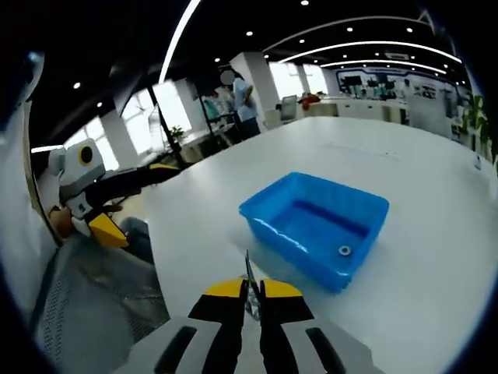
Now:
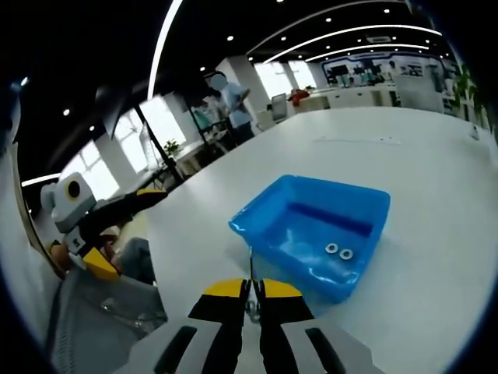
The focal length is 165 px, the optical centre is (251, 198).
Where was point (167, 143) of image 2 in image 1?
[173, 129]
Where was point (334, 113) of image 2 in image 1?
[343, 121]
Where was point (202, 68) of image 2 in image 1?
[217, 59]
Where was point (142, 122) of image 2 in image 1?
[154, 104]
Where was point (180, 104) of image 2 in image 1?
[191, 92]
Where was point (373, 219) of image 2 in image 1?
[371, 222]
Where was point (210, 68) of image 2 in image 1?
[225, 60]
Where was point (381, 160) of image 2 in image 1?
[383, 172]
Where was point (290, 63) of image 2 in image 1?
[305, 66]
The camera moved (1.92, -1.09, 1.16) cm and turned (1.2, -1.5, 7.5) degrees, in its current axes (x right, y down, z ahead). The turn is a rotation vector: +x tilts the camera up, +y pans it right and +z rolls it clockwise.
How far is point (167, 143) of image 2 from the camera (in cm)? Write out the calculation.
In image 1: (173, 129)
Lens distortion: too large to triangulate
Depth by eye ≈ 264.2 cm
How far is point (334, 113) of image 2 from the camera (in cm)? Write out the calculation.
In image 1: (343, 121)
Lens distortion: too large to triangulate
Depth by eye ≈ 70.8 cm
